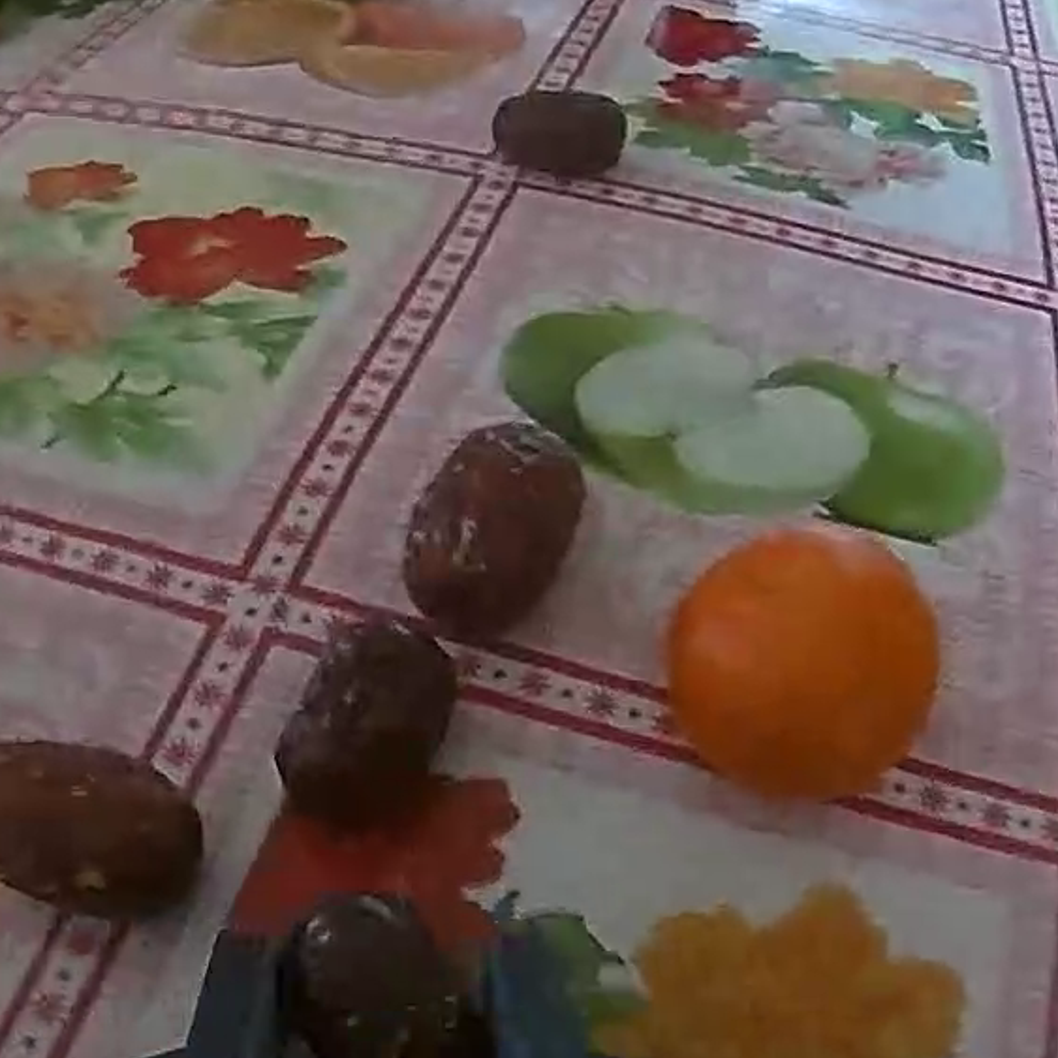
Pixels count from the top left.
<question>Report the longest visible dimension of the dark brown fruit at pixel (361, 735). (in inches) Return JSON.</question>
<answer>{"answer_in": 1.0}</answer>
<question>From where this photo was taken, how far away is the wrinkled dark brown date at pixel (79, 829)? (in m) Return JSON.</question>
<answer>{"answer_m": 0.125}</answer>
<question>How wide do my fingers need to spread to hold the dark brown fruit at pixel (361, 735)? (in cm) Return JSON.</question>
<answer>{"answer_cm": 1.7}</answer>
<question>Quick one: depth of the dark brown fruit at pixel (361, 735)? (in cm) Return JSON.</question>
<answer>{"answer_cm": 13.3}</answer>
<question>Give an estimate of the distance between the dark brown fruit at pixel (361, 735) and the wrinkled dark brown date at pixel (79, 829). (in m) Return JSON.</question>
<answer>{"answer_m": 0.034}</answer>
